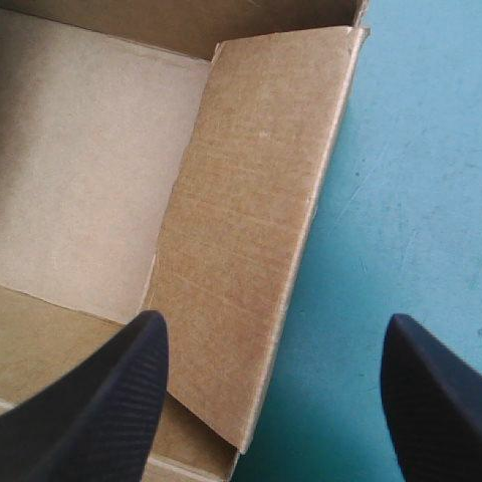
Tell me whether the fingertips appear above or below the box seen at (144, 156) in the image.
Below
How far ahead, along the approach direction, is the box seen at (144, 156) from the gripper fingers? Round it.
21 cm
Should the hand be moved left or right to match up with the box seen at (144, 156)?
Left
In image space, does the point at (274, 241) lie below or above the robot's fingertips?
Above
